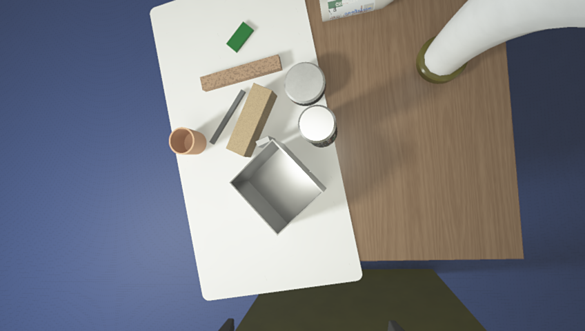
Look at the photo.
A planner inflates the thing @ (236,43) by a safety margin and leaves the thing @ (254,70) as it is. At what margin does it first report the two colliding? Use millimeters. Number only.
36
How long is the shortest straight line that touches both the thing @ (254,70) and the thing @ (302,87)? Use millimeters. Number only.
22
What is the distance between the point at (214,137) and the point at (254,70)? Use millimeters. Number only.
171
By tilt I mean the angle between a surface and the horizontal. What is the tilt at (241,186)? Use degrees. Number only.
90
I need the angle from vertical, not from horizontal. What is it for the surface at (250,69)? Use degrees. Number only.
90
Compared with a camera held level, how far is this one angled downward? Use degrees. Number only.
80
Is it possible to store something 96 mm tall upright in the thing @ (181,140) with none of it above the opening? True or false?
False
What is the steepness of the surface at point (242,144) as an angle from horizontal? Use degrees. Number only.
0
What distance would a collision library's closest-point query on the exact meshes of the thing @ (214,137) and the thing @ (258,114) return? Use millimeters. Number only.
27
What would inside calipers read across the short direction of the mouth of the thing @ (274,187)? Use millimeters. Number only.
112
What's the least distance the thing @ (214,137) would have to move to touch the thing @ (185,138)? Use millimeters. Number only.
10
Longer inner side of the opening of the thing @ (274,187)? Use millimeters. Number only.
130
